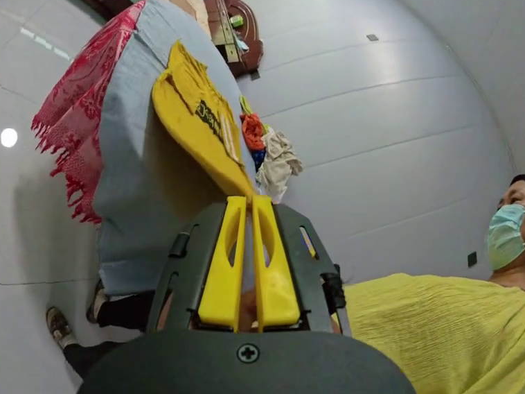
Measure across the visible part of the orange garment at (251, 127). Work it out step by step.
Physical span ≈ 26.5 cm
Edges: (250, 113), (255, 151)
Apparent span = √((255 − 250)² + (151 − 113)²) = 38 px
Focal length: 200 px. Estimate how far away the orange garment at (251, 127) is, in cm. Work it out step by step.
Depth = focal length × physical span / apparent span = 200 × 26.5 / 38 = 139.5 cm
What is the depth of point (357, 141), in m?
1.515
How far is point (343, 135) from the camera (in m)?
1.559
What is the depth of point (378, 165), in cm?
143.5
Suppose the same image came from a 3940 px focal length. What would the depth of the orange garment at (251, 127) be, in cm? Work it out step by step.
Depth = focal length × physical span / apparent span = 3940 × 26.5 / 38 = 2747.6 cm
